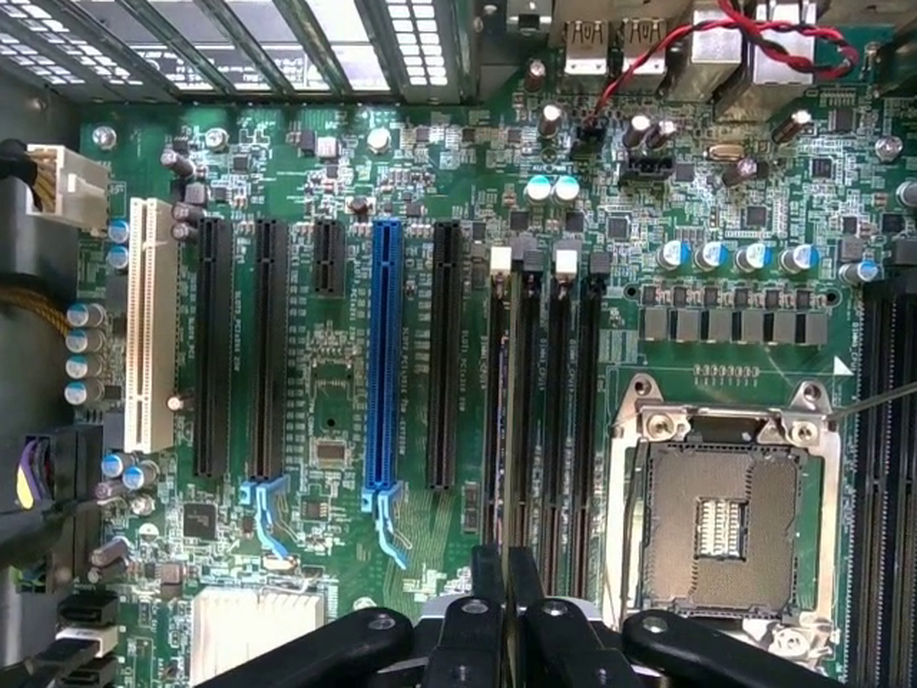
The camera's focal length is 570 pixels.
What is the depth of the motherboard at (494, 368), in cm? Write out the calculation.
Physical size ≈ 26.9 cm
Endpoints: (79, 374), (860, 363)
Apparent size = √((860 − 79)² + (374 − 363)²) = 781 px
Depth = focal length × physical size / apparent size = 570 × 26.9 / 781 = 19.6 cm
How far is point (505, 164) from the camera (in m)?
0.196
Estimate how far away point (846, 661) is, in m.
0.191
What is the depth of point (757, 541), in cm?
19.0
